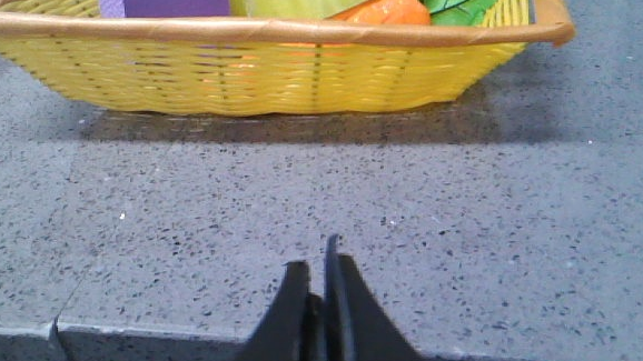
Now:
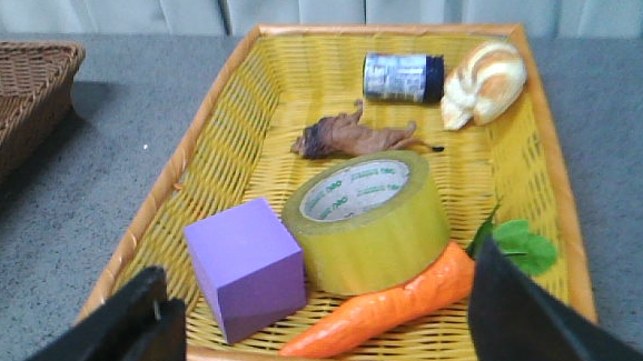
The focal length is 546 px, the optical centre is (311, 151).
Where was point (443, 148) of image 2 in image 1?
out of view
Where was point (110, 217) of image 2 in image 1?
hidden
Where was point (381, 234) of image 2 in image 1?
out of view
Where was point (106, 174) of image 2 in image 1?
hidden
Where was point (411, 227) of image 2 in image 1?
out of view
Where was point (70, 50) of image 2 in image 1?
out of view
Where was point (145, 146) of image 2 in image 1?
hidden
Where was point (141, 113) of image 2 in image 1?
out of view
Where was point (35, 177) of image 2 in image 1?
out of view
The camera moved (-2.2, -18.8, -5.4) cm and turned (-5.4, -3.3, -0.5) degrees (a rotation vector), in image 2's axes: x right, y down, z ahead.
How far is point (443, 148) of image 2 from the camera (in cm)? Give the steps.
Match in image 1: out of view, so can't triangulate
Depth ≈ 51.1 cm
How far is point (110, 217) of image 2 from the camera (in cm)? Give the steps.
Match in image 1: hidden, so can't triangulate
Depth ≈ 48.4 cm
